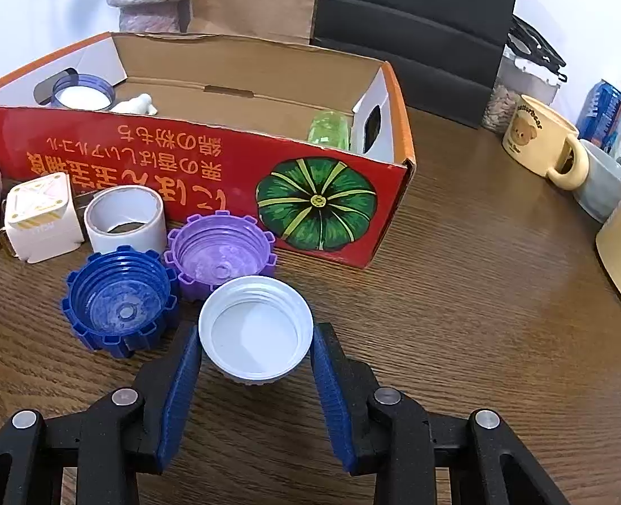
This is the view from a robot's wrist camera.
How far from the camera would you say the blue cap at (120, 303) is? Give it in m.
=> 0.143
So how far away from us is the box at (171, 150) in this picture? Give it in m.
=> 0.156
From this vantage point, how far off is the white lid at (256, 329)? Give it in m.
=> 0.118
